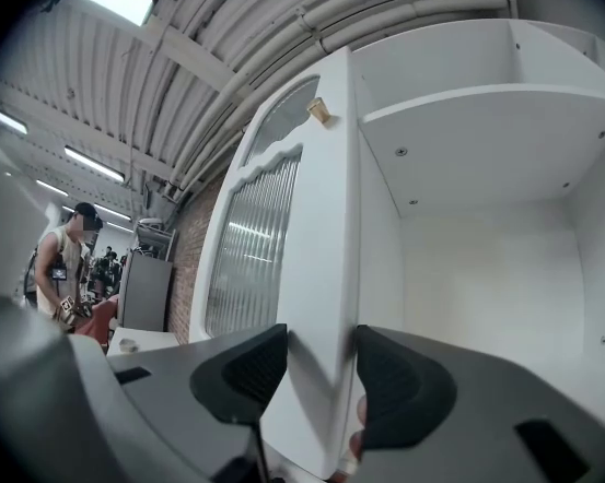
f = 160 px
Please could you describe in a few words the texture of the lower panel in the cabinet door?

Vertical ribbed lines

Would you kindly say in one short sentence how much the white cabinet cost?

I can't tell the cabinet's price from this photo.

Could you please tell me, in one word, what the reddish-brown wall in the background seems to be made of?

Brick

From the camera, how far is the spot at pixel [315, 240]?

about 11.6 cm

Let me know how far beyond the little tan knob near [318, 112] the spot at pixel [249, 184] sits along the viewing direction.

about 10.6 cm

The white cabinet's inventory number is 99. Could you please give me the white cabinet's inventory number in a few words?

Inventory number 99

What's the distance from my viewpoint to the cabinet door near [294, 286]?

about 11.6 cm

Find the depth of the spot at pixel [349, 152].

about 12.3 cm

